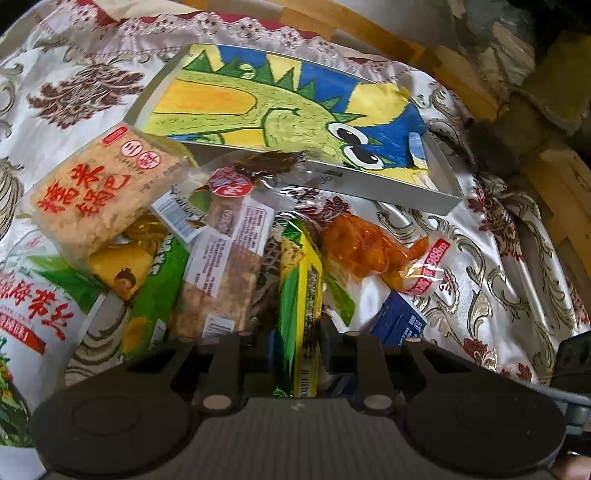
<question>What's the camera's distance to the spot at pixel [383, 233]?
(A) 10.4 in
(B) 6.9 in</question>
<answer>B</answer>
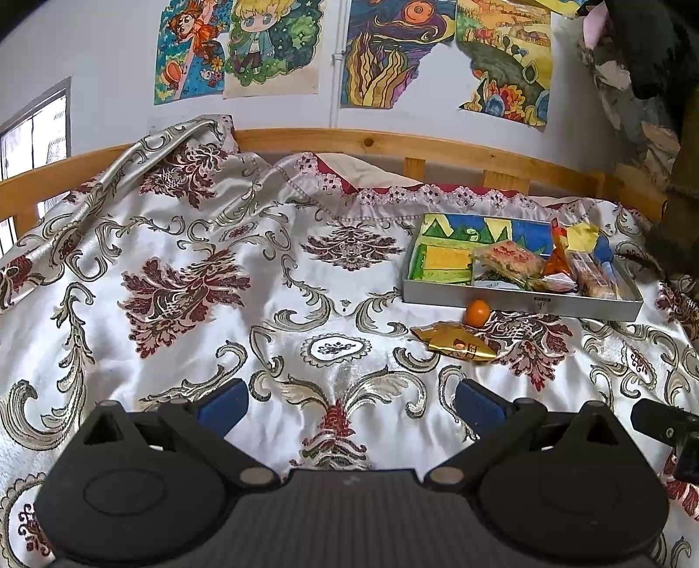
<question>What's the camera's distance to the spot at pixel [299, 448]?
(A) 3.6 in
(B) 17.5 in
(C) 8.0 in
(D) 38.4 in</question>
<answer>C</answer>
